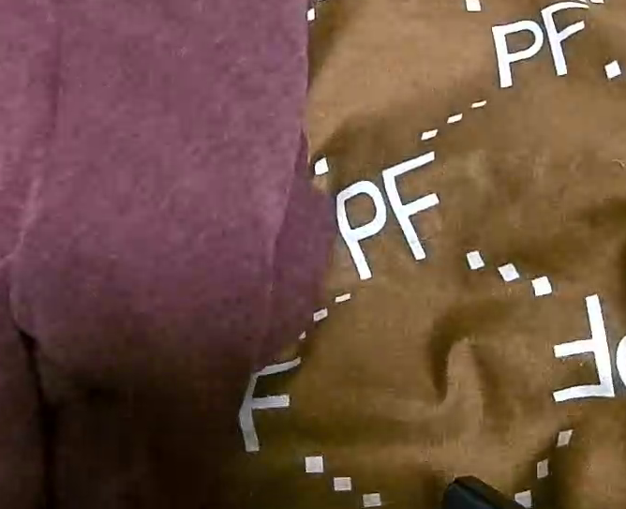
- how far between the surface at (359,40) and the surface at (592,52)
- ~7.0 cm
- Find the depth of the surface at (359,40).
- ~20.5 cm
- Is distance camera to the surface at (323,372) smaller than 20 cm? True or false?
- true
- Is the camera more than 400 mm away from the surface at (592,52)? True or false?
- false
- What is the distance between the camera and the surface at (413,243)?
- ~17.6 cm
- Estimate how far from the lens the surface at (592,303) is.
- ~15.0 cm
